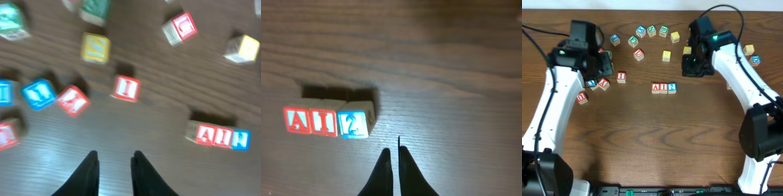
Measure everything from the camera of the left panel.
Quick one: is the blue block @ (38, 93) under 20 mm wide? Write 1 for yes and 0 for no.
0
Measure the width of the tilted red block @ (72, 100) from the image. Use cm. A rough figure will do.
4 cm
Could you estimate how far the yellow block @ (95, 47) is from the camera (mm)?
227 mm
